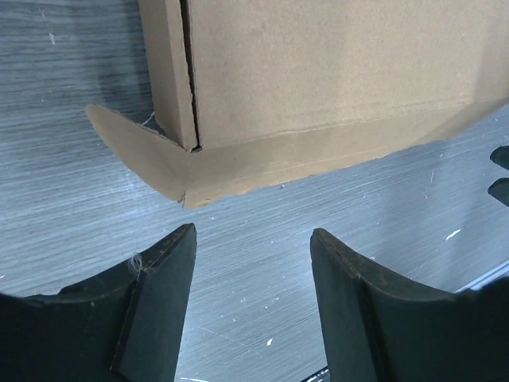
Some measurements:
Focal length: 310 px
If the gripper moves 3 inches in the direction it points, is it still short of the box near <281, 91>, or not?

No.

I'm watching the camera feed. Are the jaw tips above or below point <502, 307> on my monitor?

Above.

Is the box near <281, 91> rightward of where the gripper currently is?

Yes.

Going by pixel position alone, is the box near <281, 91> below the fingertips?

No.

